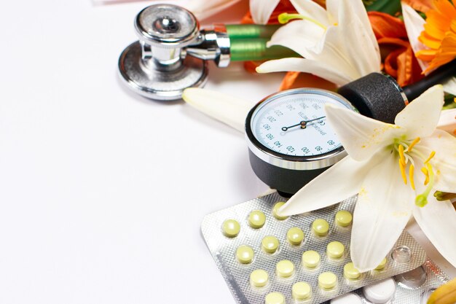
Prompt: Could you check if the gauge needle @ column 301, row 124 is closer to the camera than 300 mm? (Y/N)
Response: N

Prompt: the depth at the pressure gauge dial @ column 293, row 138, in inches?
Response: 23.1 in

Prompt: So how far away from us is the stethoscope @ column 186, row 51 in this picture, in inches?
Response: 26.8 in

